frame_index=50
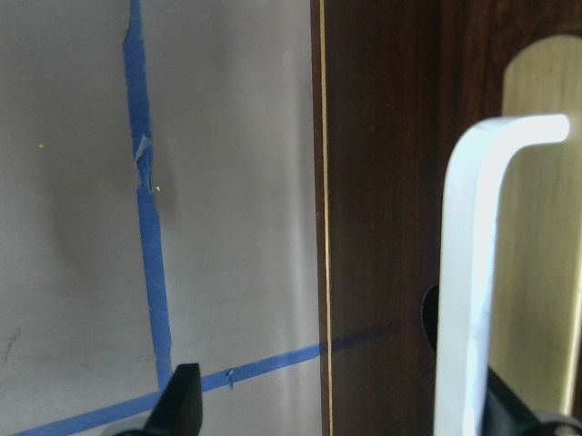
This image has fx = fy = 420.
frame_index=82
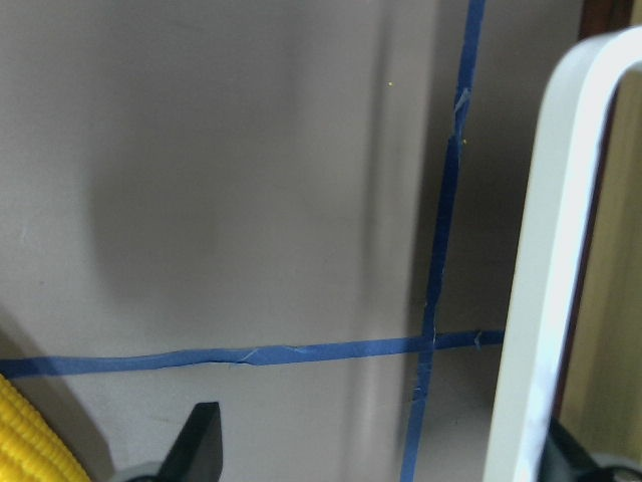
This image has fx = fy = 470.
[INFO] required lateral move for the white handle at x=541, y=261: Right.
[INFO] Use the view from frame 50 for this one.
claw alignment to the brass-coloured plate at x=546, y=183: 6.6 centimetres right / 7.2 centimetres up.
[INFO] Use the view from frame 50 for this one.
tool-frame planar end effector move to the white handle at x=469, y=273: 3.6 centimetres right / 4.7 centimetres up.
